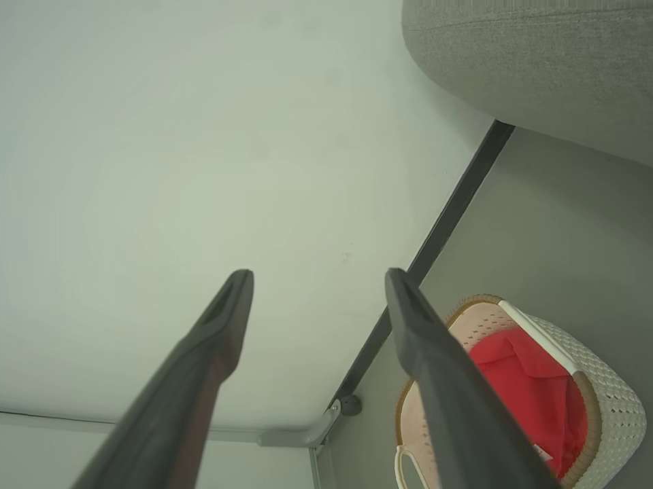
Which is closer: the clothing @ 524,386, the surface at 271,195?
The clothing @ 524,386
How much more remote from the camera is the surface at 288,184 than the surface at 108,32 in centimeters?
15.1 centimeters
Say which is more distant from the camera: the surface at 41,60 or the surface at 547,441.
The surface at 41,60
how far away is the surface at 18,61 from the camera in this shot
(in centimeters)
46.4 centimeters
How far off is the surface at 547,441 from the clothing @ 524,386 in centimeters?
7.0 centimeters
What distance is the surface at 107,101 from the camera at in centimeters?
51.0 centimeters
